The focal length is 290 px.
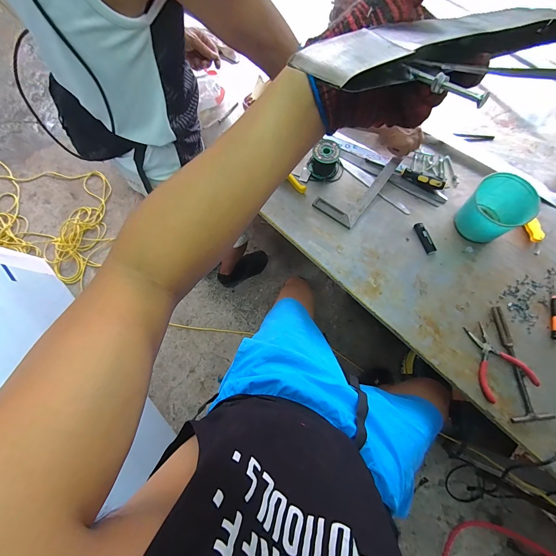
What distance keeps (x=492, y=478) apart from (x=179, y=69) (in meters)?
1.651

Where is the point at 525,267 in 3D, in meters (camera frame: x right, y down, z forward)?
(0.571, -0.024, 0.677)

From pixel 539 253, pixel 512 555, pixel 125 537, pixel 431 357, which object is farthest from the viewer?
pixel 512 555

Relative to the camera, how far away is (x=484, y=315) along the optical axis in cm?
63.6

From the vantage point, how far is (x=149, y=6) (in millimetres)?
416

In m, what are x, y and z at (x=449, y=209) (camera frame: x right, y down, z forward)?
(0.422, -0.169, 0.724)

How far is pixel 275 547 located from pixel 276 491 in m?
0.059

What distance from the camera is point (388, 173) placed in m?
0.744

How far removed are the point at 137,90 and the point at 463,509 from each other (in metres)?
1.791

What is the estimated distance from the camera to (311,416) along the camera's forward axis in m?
0.441

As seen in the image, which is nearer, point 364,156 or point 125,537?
point 125,537

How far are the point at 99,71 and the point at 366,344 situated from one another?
1295 millimetres

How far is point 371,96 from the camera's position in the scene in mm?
239

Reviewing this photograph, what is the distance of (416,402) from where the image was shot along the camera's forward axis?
0.651 m

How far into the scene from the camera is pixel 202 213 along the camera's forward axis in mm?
254

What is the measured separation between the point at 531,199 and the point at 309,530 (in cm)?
71.8

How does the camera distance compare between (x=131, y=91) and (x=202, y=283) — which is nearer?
(x=131, y=91)

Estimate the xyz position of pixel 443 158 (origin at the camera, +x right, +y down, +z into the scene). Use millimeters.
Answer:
(433, -312, 767)

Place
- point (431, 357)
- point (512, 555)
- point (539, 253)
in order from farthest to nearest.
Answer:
point (512, 555) → point (539, 253) → point (431, 357)

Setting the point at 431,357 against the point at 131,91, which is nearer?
the point at 131,91

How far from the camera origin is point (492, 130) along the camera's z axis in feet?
2.599

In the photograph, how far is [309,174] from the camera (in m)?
0.764

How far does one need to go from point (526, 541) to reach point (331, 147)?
1.656 meters
